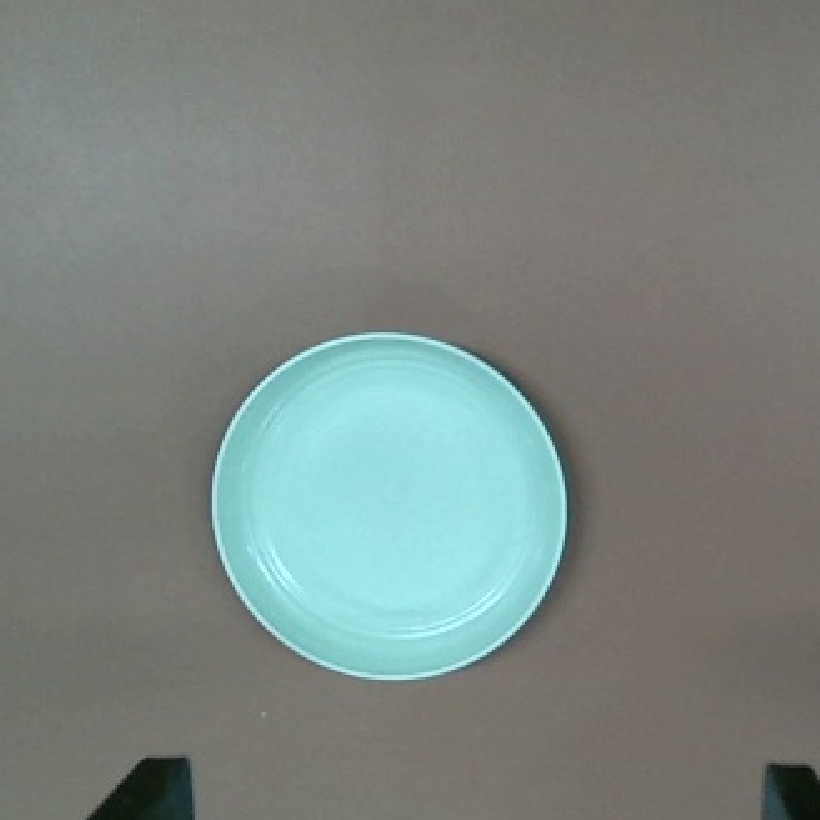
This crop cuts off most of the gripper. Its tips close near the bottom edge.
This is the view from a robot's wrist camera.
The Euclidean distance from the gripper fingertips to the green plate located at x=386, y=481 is 406 mm.
